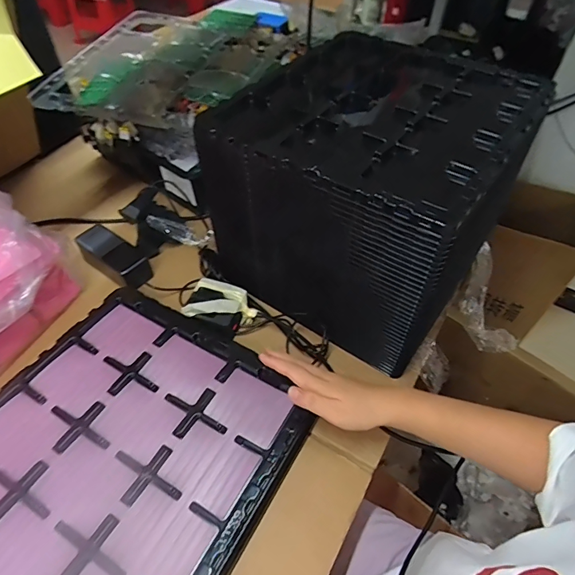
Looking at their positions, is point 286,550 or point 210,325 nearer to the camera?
point 286,550

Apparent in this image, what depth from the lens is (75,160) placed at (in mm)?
876

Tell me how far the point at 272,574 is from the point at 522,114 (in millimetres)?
608

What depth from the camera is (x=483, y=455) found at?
44.3 cm

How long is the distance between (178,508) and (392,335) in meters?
0.32

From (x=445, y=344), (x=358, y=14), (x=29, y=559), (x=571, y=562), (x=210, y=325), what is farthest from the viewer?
(x=358, y=14)

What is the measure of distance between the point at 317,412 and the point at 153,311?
0.28 metres

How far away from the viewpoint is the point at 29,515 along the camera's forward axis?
425mm

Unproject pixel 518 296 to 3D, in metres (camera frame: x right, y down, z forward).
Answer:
(0.716, 0.027, 1.281)

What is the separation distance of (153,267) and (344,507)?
478 mm

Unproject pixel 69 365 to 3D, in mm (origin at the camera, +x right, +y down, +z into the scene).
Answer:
(-283, 101, 536)

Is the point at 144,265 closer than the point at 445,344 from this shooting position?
Yes

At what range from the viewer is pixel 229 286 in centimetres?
62.2

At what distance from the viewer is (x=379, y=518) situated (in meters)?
0.58

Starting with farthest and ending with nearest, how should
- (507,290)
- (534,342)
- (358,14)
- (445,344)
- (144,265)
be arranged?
(534,342) → (358,14) → (507,290) → (445,344) → (144,265)

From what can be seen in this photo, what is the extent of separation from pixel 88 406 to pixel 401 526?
0.45 metres

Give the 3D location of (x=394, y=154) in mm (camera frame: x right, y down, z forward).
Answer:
(122, -152, 474)

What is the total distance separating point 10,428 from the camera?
1.578ft

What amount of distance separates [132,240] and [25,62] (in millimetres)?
351

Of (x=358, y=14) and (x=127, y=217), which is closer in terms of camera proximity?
(x=127, y=217)

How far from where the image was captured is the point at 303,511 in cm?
48.7

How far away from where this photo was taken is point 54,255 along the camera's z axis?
22.43 inches

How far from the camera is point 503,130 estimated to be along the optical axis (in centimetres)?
54.6
